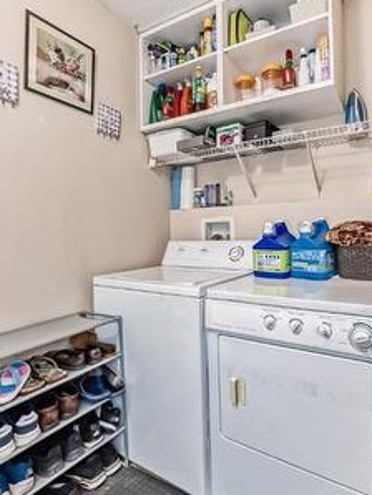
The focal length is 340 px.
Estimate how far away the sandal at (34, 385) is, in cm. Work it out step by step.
Opposite edges: (35, 374), (22, 395)
True span across the view: about 9.5 cm
Apparent span = sqrt((35 - 22)^2 + (395 - 374)^2) = 25 px
Distance from the camera = focal length * true span / apparent span = 340 * 9.5 / 25 = 129.2 cm
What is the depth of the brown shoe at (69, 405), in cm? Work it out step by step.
Opposite edges: (66, 386), (70, 417)
True span across the view: about 13.4 cm
Apparent span = sqrt((70 - 66)^2 + (417 - 386)^2) = 31 px
Distance from the camera = focal length * true span / apparent span = 340 * 13.4 / 31 = 147.0 cm
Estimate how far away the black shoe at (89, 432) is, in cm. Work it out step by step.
Opposite edges: (85, 417), (96, 444)
True span across the view: about 13.3 cm
Apparent span = sqrt((96 - 85)^2 + (444 - 417)^2) = 29 px
Distance from the camera = focal length * true span / apparent span = 340 * 13.3 / 29 = 155.9 cm
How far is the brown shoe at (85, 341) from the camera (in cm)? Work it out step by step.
Opposite edges: (70, 344), (96, 335)
True span across the view: about 14.4 cm
Apparent span = sqrt((96 - 70)^2 + (344 - 335)^2) = 28 px
Distance from the camera = focal length * true span / apparent span = 340 * 14.4 / 28 = 174.9 cm
